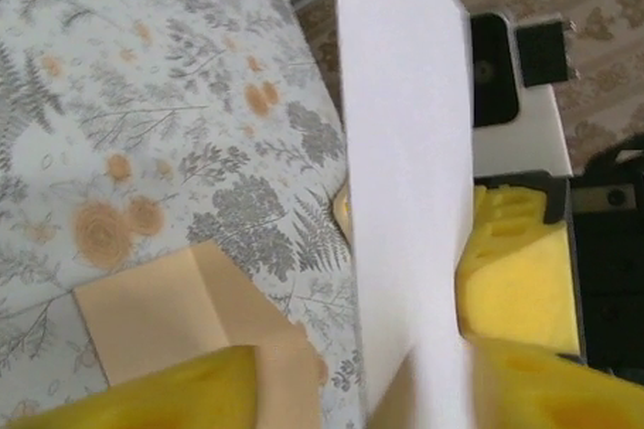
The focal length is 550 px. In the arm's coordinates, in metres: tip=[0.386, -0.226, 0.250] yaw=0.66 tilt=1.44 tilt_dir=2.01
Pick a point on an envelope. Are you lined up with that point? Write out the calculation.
Envelope: at (183, 306)
Where the gripper would land if it went straight down: (360, 368)
Error right in the picture ≈ 0.133 m, ignoring height (the point only appears left of the landing spot because of the viewpoint)
Error up in the picture ≈ 0.183 m
Picture right, in the arm's axes = (cos(yaw), sin(yaw)) = (cos(0.66), sin(0.66)) = (0.790, 0.613)
Picture up, in the arm's axes = (-sin(yaw), cos(yaw)) = (-0.613, 0.790)
Move = error right × picture right + error up × picture up = 0.133 × (0.790, 0.613) + 0.183 × (-0.613, 0.790) = (-0.007, 0.226) m
Target = tip + move = (0.386, -0.226) + (-0.007, 0.226) = (0.379, 0.000) m
Length of the move = √((-0.007)² + 0.226²) = 0.226 m
Lined up (within 0.02 m)? 0.226 ≥ 0.02, so no
